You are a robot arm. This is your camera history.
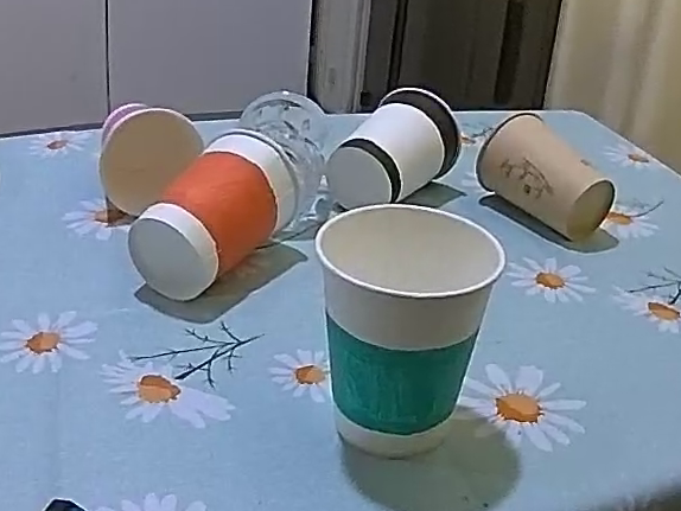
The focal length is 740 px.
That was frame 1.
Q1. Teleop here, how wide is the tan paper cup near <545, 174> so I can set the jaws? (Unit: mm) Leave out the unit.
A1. 60

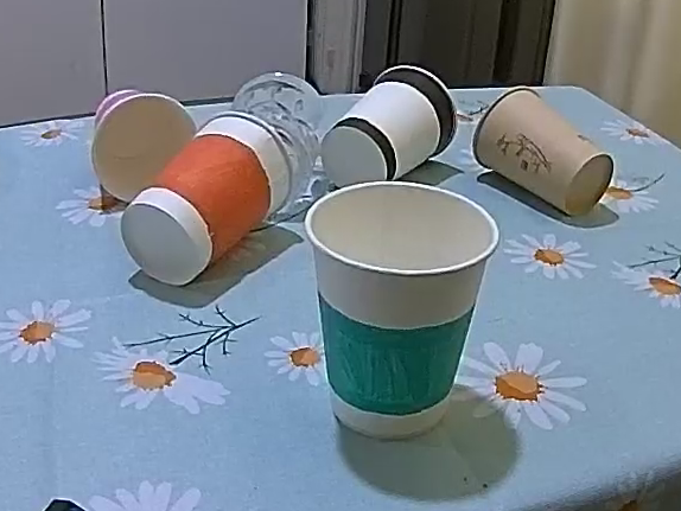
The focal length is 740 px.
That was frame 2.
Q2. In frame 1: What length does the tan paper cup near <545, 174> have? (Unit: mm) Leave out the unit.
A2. 104

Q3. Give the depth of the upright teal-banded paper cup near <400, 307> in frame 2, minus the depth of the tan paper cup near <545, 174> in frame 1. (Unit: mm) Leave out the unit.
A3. -235

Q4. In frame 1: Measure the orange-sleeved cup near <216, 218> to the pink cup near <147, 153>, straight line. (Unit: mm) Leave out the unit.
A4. 114

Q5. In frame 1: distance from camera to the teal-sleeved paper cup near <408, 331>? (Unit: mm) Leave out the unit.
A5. 272

